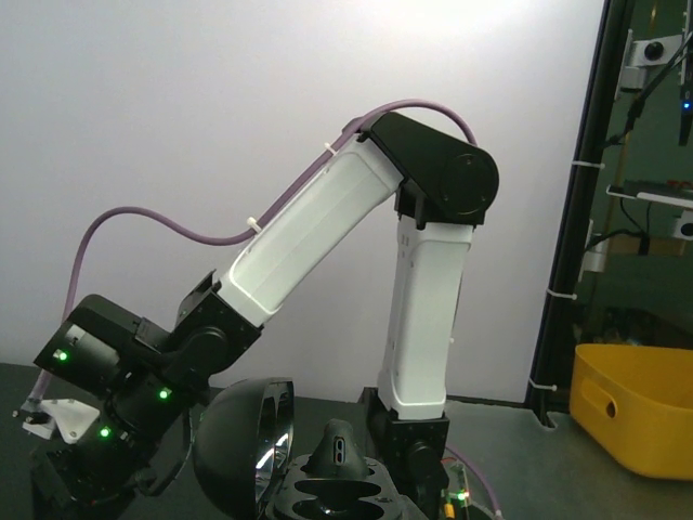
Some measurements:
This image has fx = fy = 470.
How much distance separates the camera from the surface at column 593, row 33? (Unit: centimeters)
69.3 cm
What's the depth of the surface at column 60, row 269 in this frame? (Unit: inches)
30.4 in
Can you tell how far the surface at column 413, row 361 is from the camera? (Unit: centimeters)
44.1 cm
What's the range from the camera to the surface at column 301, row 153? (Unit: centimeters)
73.2 cm
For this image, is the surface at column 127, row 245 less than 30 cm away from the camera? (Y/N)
N
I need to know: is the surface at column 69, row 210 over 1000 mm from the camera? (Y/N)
N
